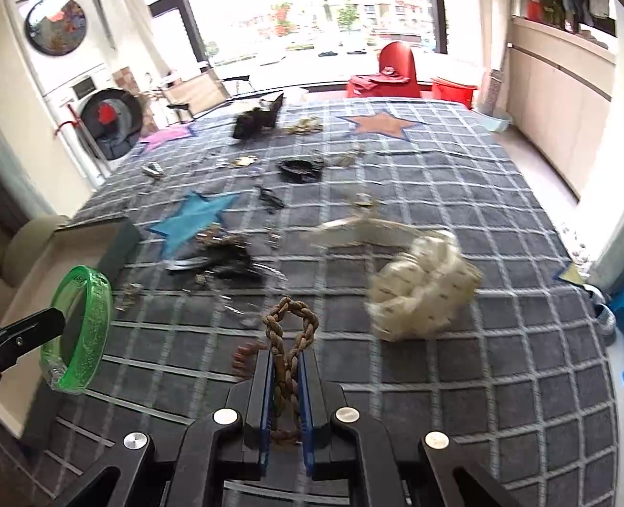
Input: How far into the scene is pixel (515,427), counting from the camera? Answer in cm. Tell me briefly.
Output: The camera is separated from pixel (515,427) by 14.0 cm.
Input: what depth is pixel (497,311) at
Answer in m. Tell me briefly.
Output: The distance from the camera to pixel (497,311) is 0.204 m.
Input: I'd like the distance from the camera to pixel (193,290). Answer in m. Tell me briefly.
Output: Pixel (193,290) is at a depth of 0.259 m.
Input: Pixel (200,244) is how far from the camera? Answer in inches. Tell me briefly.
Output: Seen from the camera, pixel (200,244) lies at a depth of 11.8 in.
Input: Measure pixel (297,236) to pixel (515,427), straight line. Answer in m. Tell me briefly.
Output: Measured in 3D, the distance from pixel (297,236) to pixel (515,427) is 0.254 m.
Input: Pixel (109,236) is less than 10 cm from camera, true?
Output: No.
